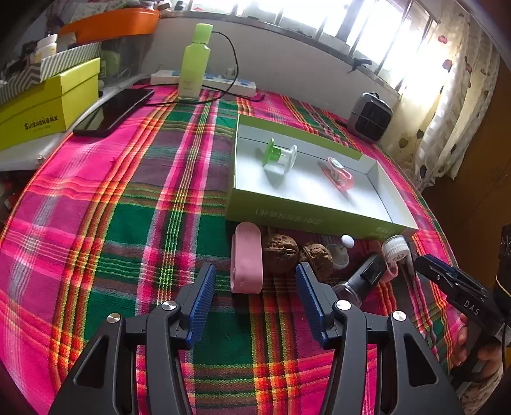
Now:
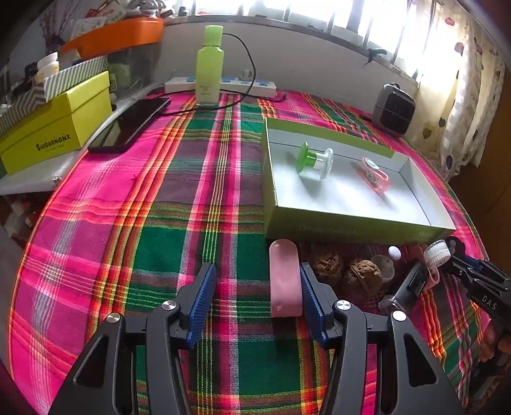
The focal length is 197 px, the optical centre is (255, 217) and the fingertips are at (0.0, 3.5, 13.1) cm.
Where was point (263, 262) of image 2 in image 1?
[222, 240]
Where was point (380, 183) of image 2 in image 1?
[343, 181]
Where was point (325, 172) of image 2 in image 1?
[288, 167]
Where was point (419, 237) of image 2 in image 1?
[378, 234]
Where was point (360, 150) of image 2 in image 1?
[328, 151]
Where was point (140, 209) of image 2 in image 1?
[116, 188]
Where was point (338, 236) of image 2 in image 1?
[295, 223]
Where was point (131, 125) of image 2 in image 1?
[115, 113]
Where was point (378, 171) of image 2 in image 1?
[343, 170]
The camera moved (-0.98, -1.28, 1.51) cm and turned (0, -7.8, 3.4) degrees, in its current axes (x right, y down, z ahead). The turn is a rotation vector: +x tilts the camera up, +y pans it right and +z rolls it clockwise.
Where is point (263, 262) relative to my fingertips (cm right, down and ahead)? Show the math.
Same point in image 1: (222, 240)
Lens distortion: small
With the camera's turn undone = (222, 240) rotated by (0, 7.8, -3.4) degrees = (251, 241)
Disparity in y = 241 - 262 = -21 px
Pixels from centre = 241 - 217 = 24 px
Depth = (focal length * move down - pixels from centre * move ahead) / disparity = (197 * (-1.28) - 24 * 1.51) / (-21) = (-252.16 - 36.24) / (-21) = -288.4 / (-21) = 13.7 cm
Right of the camera = (x - centre x) * depth / focal length = (263 - 255) * 13.7 / 197 = 0.6 cm
Down from the camera = (y - centre y) * depth / focal length = (262 - 217) * 13.7 / 197 = 3.1 cm
From the fingertips = (right, down, depth) - fingertips = (0.6, 3.1, 13.7) - (0.0, 3.5, 13.1) = (0.6, -0.4, 0.6) cm
Would closing now pinch that exact spot? maybe
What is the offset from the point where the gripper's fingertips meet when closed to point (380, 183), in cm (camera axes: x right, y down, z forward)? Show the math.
Same point in image 1: (343, 181)
Lens distortion: too large to triangulate
Depth: about 20.1 cm
Right of the camera: about 15.1 cm
Down from the camera: about -4.1 cm
From the fingertips = (right, down, depth) - fingertips = (15.1, -4.1, 20.1) - (0.0, 3.5, 13.1) = (15.1, -7.6, 7.0) cm
Would closing now pinch that exact spot? no
